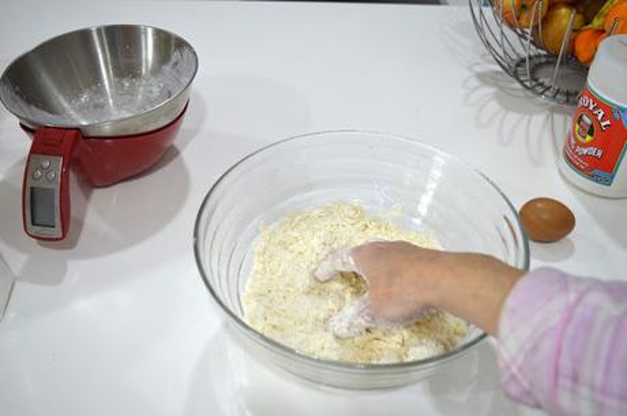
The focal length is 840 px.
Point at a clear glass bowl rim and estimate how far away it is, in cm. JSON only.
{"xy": [333, 362], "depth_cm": 61.6}
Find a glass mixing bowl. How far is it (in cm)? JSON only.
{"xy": [360, 183], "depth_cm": 86.5}
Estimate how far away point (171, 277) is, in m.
0.787
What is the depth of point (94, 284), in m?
0.778
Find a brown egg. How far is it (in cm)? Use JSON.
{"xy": [547, 220], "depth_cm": 81.2}
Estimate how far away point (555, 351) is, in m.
0.545
